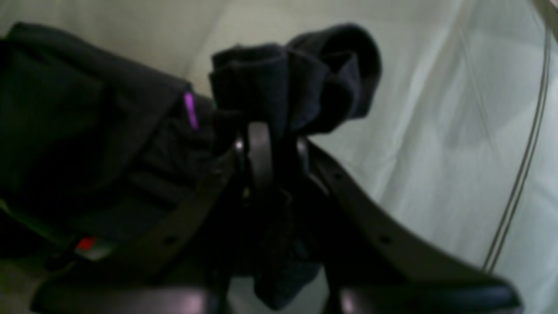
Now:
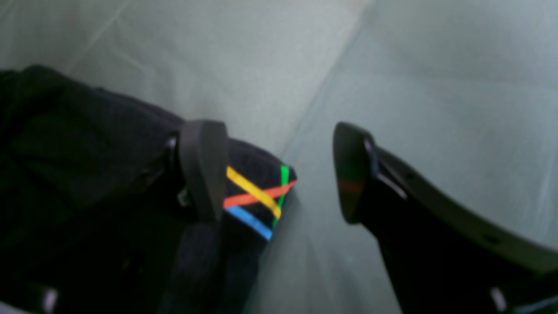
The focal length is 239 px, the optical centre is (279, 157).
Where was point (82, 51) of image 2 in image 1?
out of view
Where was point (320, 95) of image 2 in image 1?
[208, 21]
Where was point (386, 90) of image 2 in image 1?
[262, 18]
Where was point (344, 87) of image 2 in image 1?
[228, 14]
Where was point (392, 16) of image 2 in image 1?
out of view
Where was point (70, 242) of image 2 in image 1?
on the gripper
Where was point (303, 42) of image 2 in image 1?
out of view
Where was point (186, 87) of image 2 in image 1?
[83, 12]
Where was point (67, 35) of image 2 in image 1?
out of view
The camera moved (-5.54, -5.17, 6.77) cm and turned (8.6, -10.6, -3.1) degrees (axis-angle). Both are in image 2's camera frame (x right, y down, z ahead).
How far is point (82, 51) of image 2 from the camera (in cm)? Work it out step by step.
Match in image 1: out of view, so can't triangulate
Depth by eye ≈ 24.3 cm
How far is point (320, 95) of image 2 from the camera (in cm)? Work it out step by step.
Match in image 1: (208, 21)
Lens distortion: small
Without the rotation = (208, 21) rotated by (-8.6, 10.6, 3.1) degrees = (263, 66)
Disparity in x = 263 - 320 = -57 px
Pixels from centre = 263 - 279 = -16 px
Depth = (focal length * move right - pixels from centre * move ahead) / disparity = (239 * (-5.54) - (-16) * 6.77) / (-57) = (-1324.06 - (-108.32)) / (-57) = -1215.74 / (-57) = 21.3 cm
